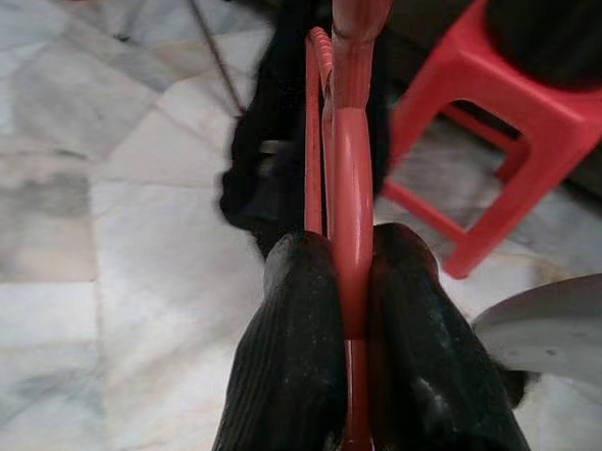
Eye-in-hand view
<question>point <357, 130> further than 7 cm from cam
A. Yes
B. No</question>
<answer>A.</answer>
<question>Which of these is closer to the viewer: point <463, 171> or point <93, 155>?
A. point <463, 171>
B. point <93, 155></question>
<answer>B.</answer>
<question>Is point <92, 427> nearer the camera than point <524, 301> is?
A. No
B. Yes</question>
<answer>A.</answer>
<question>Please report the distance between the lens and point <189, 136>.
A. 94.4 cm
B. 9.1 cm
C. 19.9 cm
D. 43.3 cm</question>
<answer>A.</answer>
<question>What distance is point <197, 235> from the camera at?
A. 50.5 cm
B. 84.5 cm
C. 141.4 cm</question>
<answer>B.</answer>
